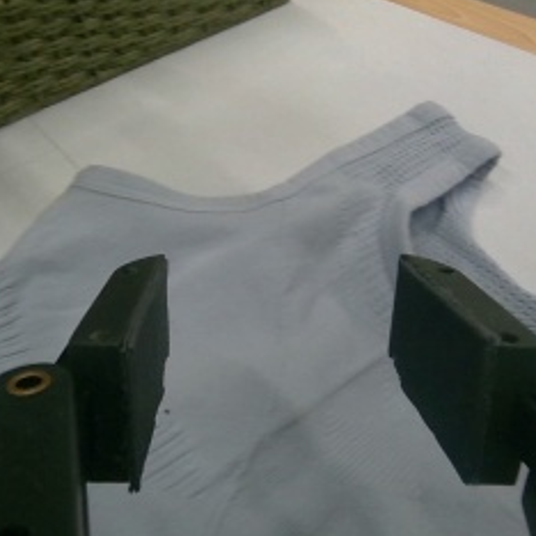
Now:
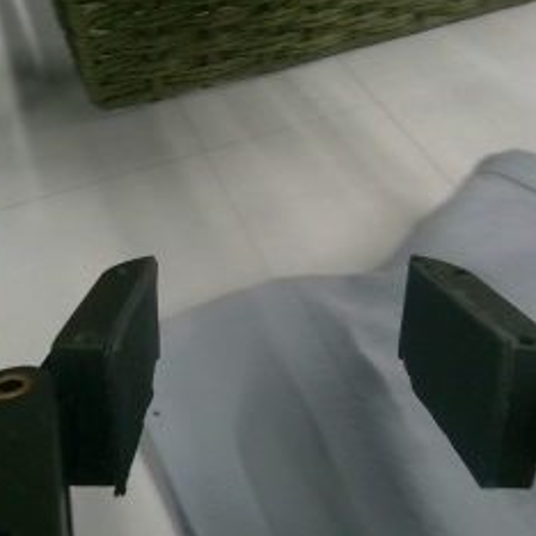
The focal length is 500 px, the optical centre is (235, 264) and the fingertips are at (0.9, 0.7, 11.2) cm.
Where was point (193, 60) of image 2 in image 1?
out of view
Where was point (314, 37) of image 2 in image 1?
out of view
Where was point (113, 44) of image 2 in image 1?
out of view
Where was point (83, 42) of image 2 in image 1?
out of view
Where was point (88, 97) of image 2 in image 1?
out of view
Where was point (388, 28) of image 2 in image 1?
[66, 86]
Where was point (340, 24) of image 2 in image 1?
[16, 91]
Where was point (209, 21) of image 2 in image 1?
out of view
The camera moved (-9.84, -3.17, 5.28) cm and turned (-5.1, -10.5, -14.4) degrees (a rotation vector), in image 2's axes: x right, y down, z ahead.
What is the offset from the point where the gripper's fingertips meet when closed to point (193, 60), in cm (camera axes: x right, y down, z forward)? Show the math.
In image 1: out of view, so can't triangulate
Depth by eye: about 24.1 cm
Right of the camera = (x - centre x) * depth / focal length = (193 - 235) * 24.1 / 500 = -2.0 cm
Down from the camera = (y - centre y) * depth / focal length = (60 - 264) * 24.1 / 500 = -9.8 cm
Offset = (right, down, depth) - fingertips = (-2.0, -9.8, 24.1) - (0.9, 0.7, 11.2) = (-2.9, -10.5, 12.9) cm
Would the fingertips close on that exact spot? no
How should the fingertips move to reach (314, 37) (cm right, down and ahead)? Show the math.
In image 1: out of view, so can't triangulate
Depth by eye: about 25.6 cm
Right of the camera = (x - centre x) * depth / focal length = (314 - 235) * 25.6 / 500 = 4.0 cm
Down from the camera = (y - centre y) * depth / focal length = (37 - 264) * 25.6 / 500 = -11.6 cm
Offset = (right, down, depth) - fingertips = (4.0, -11.6, 25.6) - (0.9, 0.7, 11.2) = (3.1, -12.3, 14.4) cm
Would the fingertips close on that exact spot? no
